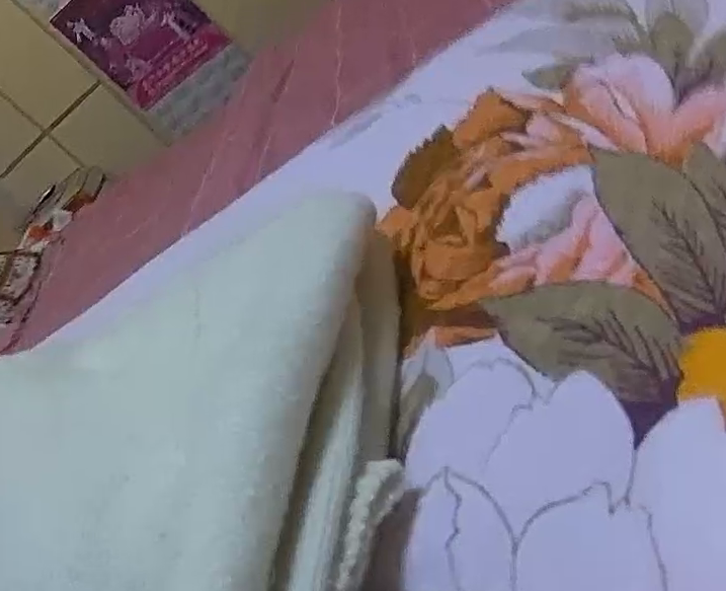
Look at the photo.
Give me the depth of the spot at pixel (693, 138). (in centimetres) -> Looks like 18.1 centimetres.
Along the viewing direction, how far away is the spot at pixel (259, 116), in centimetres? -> Maybe 143.0 centimetres.
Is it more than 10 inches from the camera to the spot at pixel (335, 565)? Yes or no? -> no
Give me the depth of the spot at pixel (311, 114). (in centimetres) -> About 122.8 centimetres.
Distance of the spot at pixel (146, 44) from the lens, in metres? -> The camera is 2.302 metres from the spot at pixel (146, 44).
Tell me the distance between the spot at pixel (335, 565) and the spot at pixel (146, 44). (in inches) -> approx 96.0 inches
